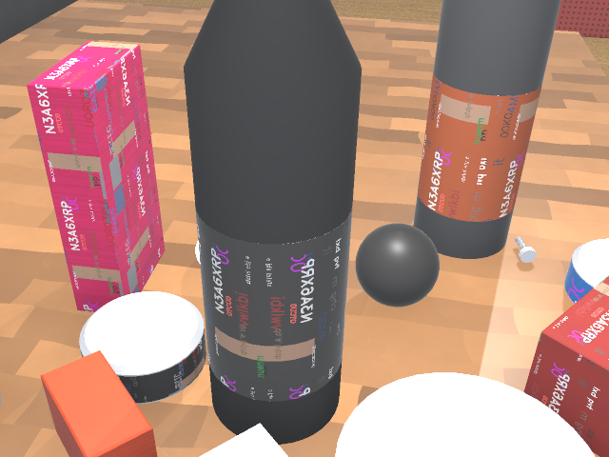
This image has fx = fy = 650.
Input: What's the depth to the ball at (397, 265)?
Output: Somewhere near 48.9 centimeters.
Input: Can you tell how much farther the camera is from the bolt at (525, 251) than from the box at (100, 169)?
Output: It's 13.5 centimeters deeper.
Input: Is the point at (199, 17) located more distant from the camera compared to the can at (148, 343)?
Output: yes
